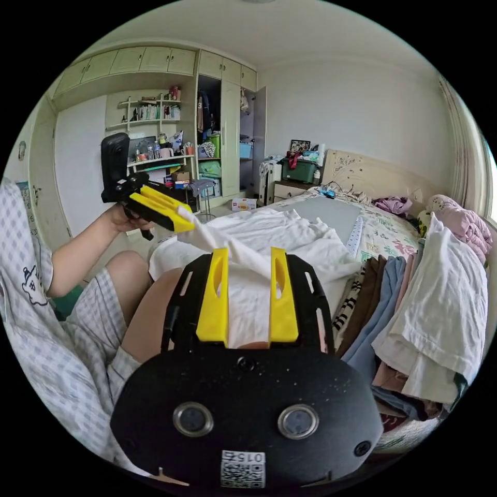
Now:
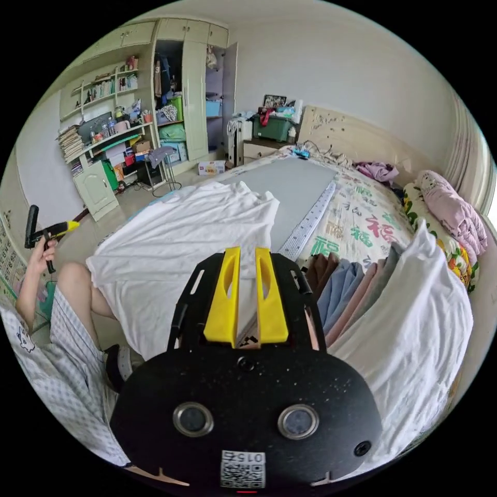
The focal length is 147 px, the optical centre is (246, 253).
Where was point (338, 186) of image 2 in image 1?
[365, 219]
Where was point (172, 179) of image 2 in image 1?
[207, 211]
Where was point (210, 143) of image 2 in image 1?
[241, 183]
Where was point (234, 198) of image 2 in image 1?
[292, 221]
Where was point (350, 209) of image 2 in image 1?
[378, 234]
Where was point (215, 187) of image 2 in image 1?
[271, 212]
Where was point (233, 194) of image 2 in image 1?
[289, 218]
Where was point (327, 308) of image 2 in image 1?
[389, 285]
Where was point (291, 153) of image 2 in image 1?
[319, 193]
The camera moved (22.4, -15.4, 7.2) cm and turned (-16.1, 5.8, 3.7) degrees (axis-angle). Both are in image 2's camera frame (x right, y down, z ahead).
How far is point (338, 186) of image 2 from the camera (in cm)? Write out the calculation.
In image 1: (365, 219)
Lens distortion: too large to triangulate
Depth ≈ 98.8 cm
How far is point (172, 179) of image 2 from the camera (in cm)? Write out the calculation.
In image 1: (207, 211)
Lens distortion: too large to triangulate
Depth ≈ 222.1 cm
